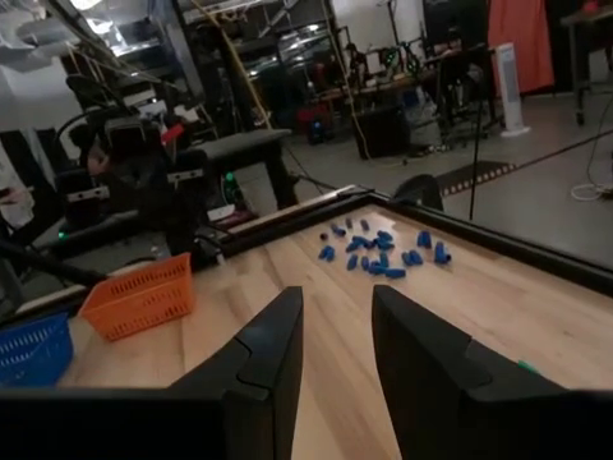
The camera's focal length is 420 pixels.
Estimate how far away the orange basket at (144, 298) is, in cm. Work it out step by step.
Physical size ≈ 14.5 cm
Edge pixels: (85, 319), (190, 281)
Size in pixels = √((190 − 85)² + (319 − 281)²) = 112 px
Depth = focal length × physical size / size in pixels = 420 × 14.5 / 112 = 54.4 cm
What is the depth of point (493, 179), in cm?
319.3
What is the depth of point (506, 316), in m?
0.384
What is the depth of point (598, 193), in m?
2.427
